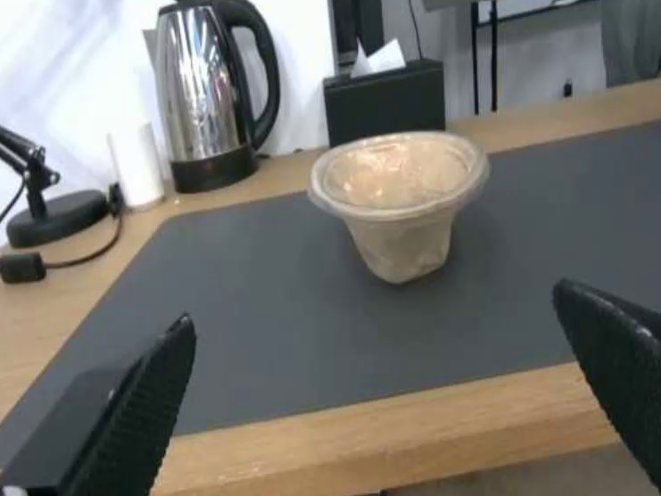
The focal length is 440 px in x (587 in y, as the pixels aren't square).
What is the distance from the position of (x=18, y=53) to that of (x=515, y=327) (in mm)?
925

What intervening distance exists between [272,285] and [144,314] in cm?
11.8

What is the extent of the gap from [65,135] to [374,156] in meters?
0.684

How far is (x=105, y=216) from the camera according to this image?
0.713 m

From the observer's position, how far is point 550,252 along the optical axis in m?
0.354

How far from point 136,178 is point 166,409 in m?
0.651

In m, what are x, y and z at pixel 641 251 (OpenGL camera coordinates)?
(0.240, -0.002, -0.330)

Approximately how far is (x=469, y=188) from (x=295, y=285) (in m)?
0.167

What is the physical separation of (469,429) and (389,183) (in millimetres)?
258

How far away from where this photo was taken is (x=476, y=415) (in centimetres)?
23.1

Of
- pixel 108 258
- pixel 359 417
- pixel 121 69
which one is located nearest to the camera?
pixel 359 417

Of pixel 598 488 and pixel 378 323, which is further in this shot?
pixel 598 488

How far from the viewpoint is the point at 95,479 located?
2.90 inches

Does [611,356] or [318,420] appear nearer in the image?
[611,356]

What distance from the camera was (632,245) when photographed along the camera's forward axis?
1.115 feet

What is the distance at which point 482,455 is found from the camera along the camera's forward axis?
0.222 meters

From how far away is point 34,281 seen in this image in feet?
1.713

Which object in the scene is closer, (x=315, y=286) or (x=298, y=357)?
(x=298, y=357)

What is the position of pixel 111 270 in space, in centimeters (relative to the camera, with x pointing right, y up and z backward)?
(-25.7, -2.1, -51.0)

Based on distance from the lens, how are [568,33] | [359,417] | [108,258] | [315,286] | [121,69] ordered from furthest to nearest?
[568,33] → [121,69] → [108,258] → [315,286] → [359,417]

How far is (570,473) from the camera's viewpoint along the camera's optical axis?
1.264 meters

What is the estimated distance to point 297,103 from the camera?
843mm

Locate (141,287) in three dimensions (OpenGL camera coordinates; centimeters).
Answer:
(-19.4, -3.1, -44.7)
